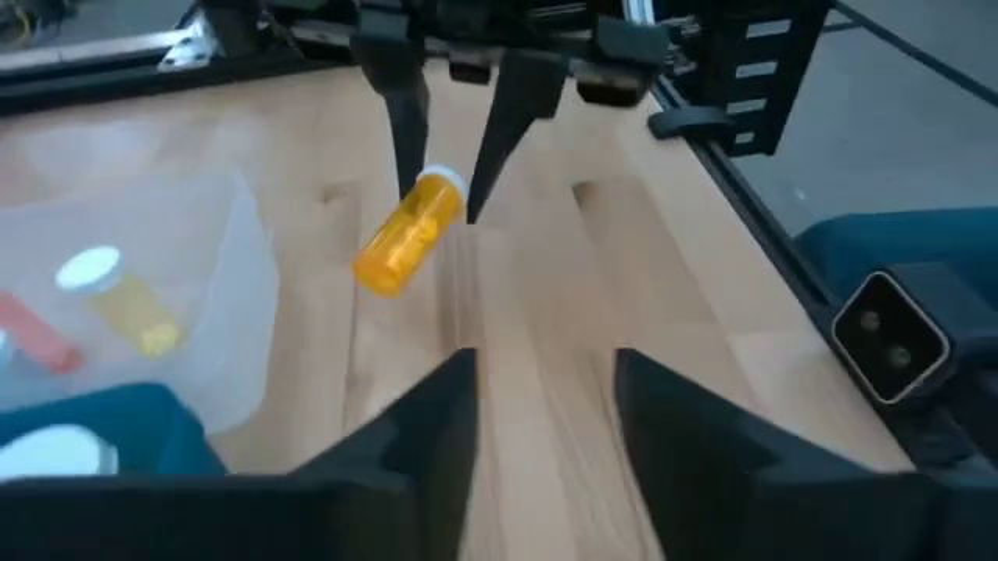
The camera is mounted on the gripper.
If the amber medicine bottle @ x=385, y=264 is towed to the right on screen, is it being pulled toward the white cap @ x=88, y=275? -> No.
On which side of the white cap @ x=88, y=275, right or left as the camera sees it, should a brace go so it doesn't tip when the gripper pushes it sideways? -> Left.
